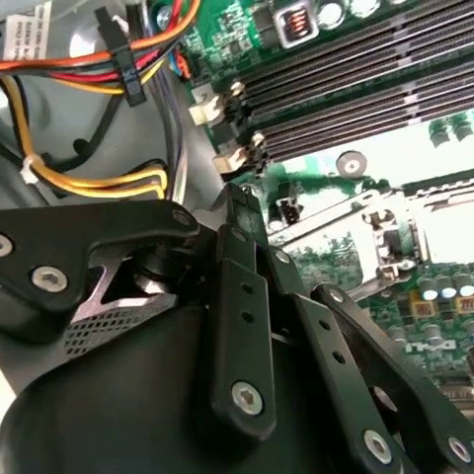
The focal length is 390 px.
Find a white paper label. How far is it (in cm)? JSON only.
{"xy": [27, 29], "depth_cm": 11.2}
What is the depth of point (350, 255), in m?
0.181
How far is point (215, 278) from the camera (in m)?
0.094
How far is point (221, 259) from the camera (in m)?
0.104
